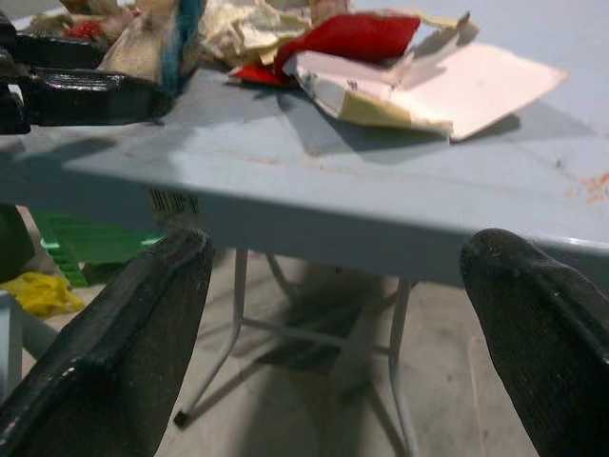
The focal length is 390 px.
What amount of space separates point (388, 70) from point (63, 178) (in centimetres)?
23.1

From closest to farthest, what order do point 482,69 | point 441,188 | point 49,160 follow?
point 441,188 < point 49,160 < point 482,69

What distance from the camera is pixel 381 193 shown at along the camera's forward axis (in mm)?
190

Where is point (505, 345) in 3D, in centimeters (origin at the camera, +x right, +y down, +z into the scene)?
(4.3, 2.6, 8.1)

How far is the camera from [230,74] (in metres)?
0.29

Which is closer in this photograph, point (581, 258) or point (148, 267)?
point (148, 267)

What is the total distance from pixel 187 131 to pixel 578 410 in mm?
231

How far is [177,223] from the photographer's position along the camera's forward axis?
0.22 metres

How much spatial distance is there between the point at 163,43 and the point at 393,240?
0.20 meters

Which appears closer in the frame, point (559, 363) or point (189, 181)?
point (559, 363)

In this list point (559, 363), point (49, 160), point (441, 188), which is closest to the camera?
point (559, 363)

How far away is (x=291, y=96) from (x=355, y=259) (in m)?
0.14

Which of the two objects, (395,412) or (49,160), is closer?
(49,160)

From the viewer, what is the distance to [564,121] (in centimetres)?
24.3

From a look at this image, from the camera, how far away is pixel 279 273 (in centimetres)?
113.2

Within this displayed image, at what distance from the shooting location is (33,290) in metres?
1.04

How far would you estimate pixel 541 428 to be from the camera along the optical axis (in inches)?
2.77

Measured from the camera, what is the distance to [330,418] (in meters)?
0.84

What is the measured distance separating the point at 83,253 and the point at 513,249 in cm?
113.7

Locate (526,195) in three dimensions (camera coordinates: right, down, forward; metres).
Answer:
(0.109, -0.013, 0.186)

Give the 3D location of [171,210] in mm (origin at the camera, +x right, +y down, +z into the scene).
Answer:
(-70, -7, 212)

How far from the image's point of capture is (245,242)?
0.21 metres

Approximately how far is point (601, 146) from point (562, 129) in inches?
0.93
